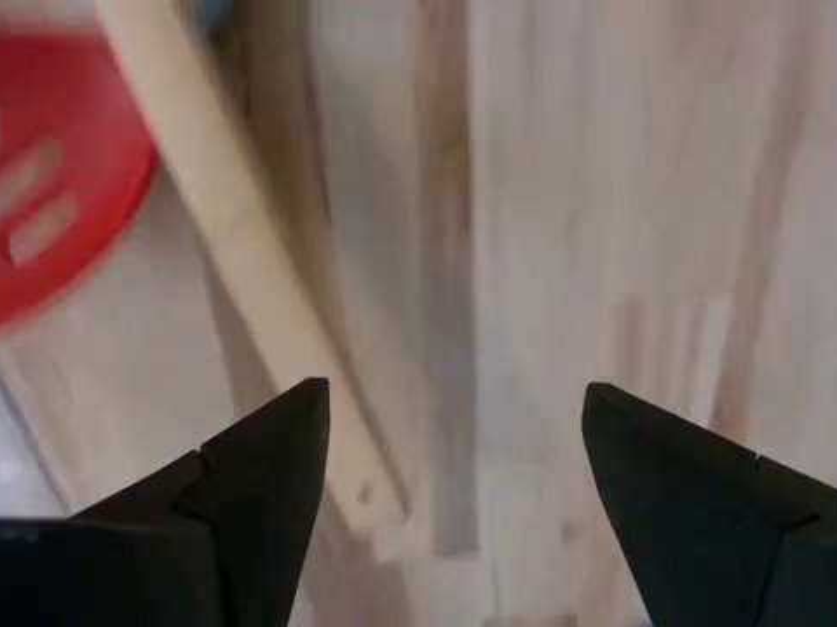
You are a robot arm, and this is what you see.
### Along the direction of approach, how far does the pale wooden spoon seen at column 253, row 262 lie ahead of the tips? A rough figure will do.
5 centimetres.

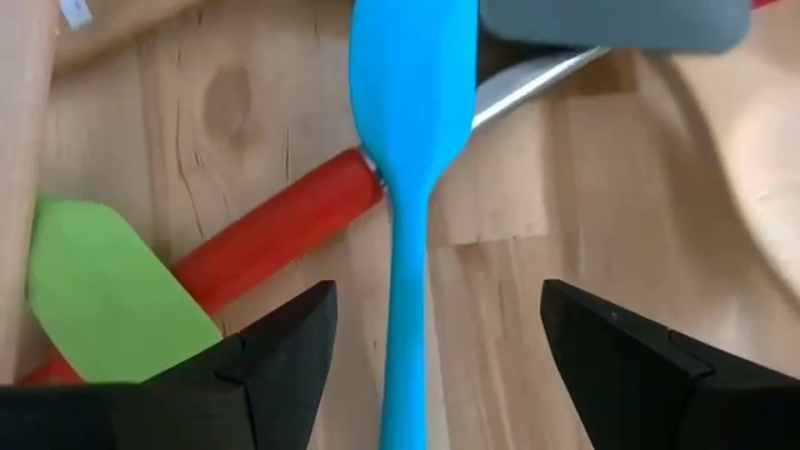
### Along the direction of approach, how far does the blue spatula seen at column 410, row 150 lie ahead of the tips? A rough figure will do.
3 centimetres.

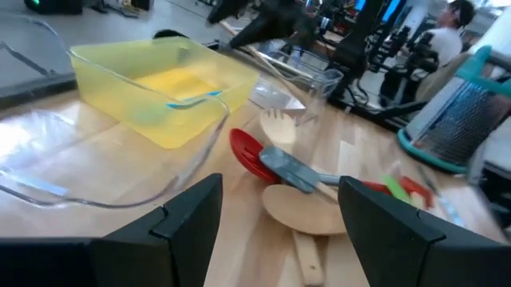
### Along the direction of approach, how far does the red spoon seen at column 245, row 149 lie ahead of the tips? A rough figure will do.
23 centimetres.

